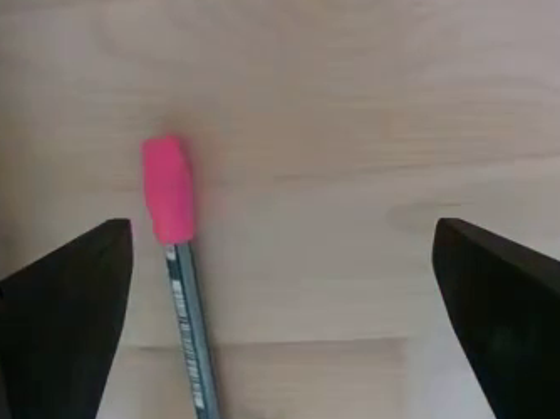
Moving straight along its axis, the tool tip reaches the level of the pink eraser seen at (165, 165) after 2.4 cm.
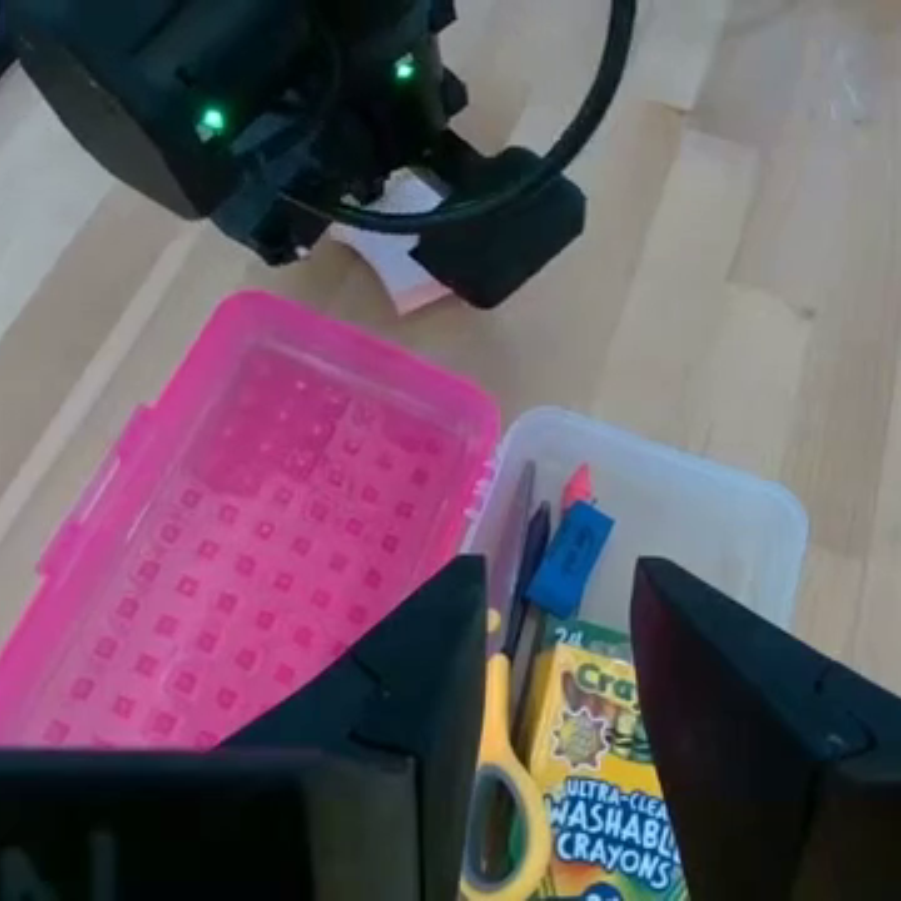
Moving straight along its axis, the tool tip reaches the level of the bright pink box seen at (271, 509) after 22.4 cm.
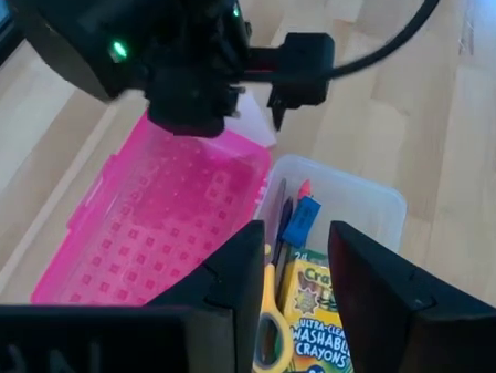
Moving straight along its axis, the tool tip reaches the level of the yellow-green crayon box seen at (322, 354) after 11.5 cm.
